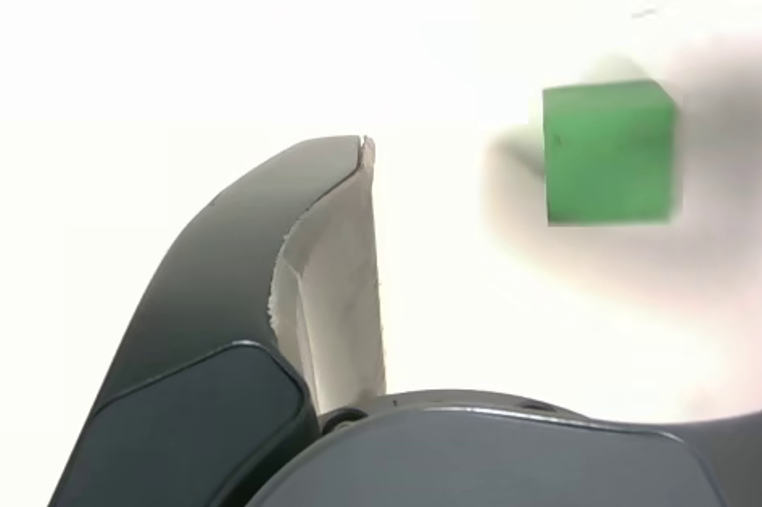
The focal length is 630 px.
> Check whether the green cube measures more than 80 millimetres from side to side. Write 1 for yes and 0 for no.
0
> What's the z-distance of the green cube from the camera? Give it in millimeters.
It's about 212 millimetres away.
